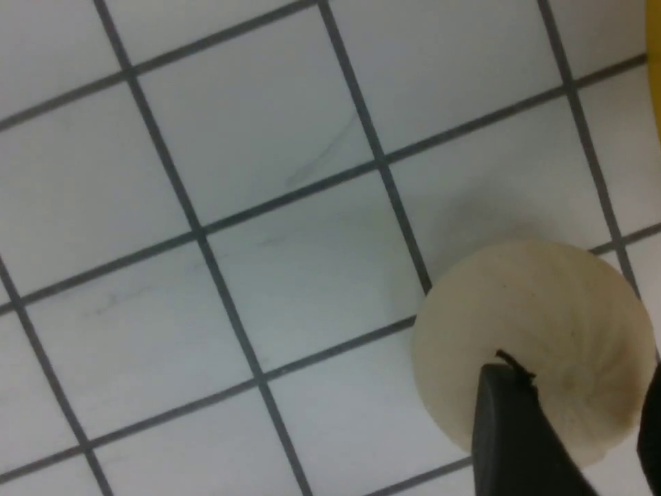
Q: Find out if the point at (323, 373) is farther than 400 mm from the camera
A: nope
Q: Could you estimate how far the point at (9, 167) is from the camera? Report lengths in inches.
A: 6.0 in
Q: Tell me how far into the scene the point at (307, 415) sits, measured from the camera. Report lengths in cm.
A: 15.8 cm
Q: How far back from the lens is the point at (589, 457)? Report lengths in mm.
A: 119 mm
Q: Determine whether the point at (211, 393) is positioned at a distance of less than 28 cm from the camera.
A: yep
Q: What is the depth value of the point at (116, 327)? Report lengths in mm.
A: 156 mm
